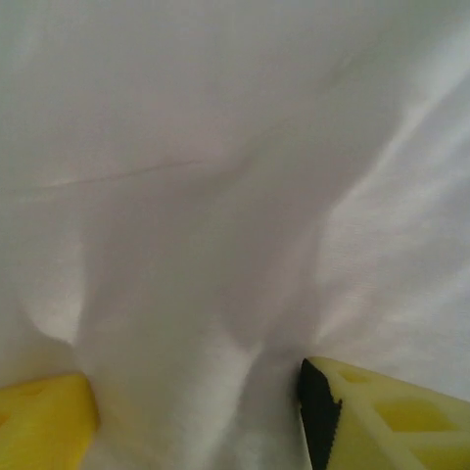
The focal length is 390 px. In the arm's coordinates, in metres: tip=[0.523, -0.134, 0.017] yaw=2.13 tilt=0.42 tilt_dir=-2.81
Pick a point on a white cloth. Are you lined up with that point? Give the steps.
White cloth: pixel (189, 294)
Where the gripper would land: (189, 378)
Gap right in the picture ≈ 0.000 m
Gap up in the picture ≈ 0.021 m
Picture right, in the arm's axes = (cos(yaw), sin(yaw)) = (cos(2.13), sin(2.13)) = (-0.531, 0.848)
Picture up, in the arm's axes = (-sin(yaw), cos(yaw)) = (-0.848, -0.531)
Move = gap right × picture right + gap up × picture up = 0.000 × (-0.531, 0.848) + 0.021 × (-0.848, -0.531) = (-0.018, -0.011) m
New position = tip + move = (0.523, -0.134) + (-0.018, -0.011) = (0.505, -0.145) m
Length of the move = √((-0.018)² + (-0.011)²) = 0.021 m
Lined up (within 0.02 m)? 0.021 ≥ 0.02, so no
